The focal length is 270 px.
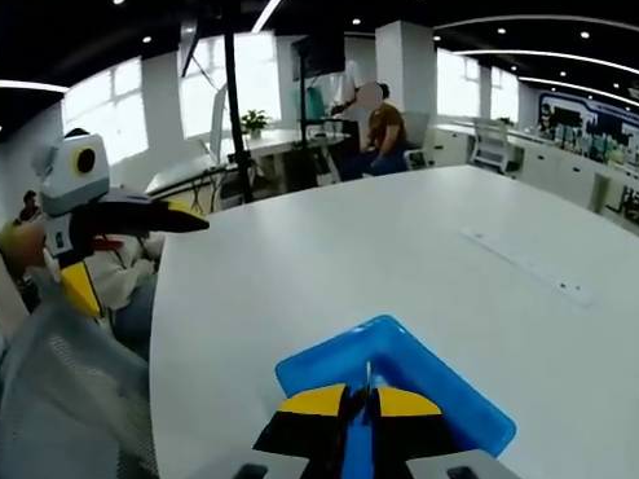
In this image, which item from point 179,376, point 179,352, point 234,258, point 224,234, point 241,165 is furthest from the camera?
point 241,165

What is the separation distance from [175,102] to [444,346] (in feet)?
14.234

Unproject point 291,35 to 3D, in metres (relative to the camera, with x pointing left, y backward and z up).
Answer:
(0.567, -3.445, 3.224)

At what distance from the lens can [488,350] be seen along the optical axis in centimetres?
24.5

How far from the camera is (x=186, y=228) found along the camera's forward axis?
250 millimetres

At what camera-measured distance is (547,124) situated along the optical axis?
339.1 cm

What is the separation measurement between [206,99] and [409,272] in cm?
414.1

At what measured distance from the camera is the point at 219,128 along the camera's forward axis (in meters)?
0.734

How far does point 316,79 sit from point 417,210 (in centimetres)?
162.6

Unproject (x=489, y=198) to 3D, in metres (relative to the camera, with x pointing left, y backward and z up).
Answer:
(-0.479, -0.664, 0.123)

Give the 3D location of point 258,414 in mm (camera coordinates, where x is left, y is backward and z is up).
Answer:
(64, -218, -164)

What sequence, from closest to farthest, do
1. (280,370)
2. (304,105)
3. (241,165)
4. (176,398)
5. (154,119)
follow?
(280,370) → (176,398) → (241,165) → (304,105) → (154,119)

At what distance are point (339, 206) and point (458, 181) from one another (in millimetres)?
452

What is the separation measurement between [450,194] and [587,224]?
43.6cm

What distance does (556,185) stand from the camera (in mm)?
1693

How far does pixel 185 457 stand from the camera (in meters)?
0.171

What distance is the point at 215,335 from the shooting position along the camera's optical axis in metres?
0.317

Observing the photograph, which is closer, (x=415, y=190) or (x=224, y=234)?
(x=224, y=234)

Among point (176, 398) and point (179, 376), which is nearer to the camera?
point (176, 398)

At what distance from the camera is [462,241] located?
466mm

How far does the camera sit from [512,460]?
0.422ft

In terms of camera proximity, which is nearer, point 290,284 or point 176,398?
point 176,398

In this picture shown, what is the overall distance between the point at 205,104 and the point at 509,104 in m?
6.355
